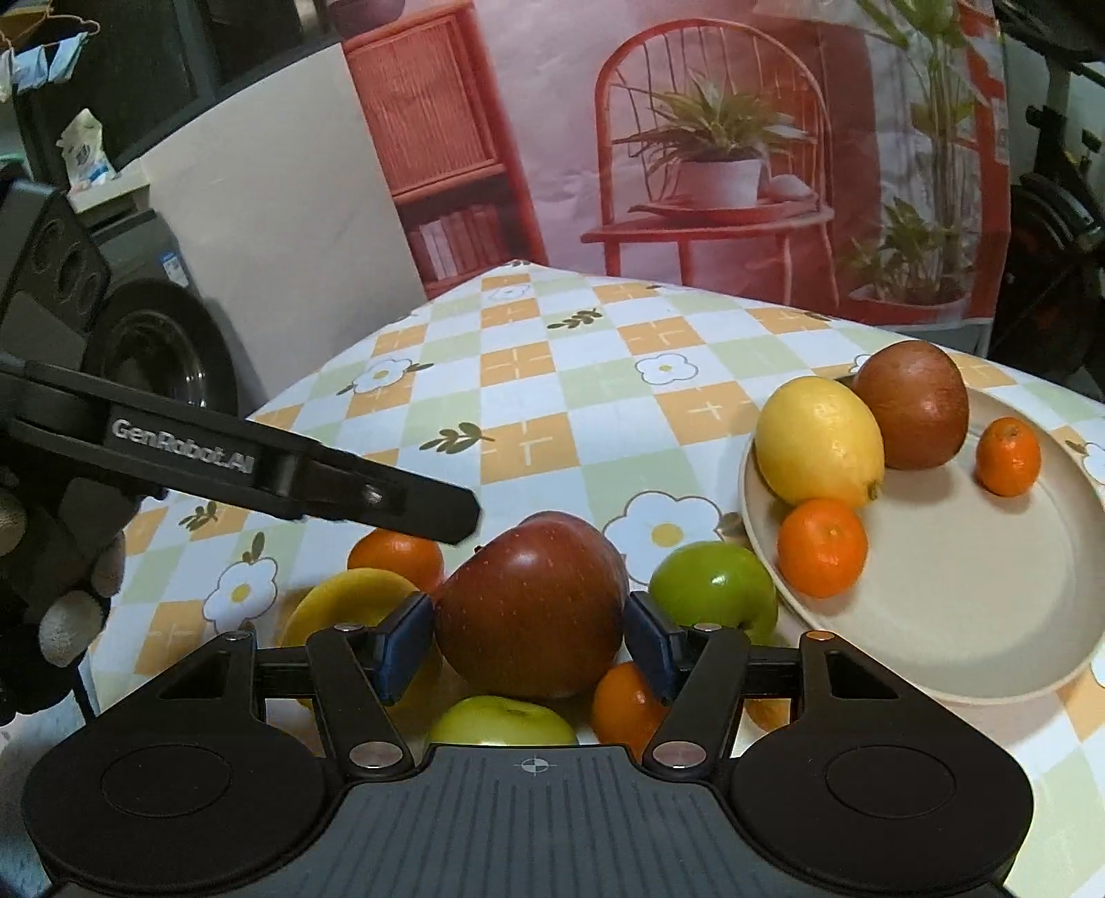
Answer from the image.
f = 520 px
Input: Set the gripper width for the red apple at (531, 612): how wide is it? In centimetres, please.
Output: Somewhere near 5.7 centimetres.
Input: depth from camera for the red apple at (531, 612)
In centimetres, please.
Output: I'd say 13.4 centimetres.
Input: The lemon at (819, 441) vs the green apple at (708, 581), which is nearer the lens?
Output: the green apple
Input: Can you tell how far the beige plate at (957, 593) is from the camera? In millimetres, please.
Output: I'd say 152 millimetres.
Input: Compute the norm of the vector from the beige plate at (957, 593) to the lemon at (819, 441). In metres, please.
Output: Roughly 0.090 metres.
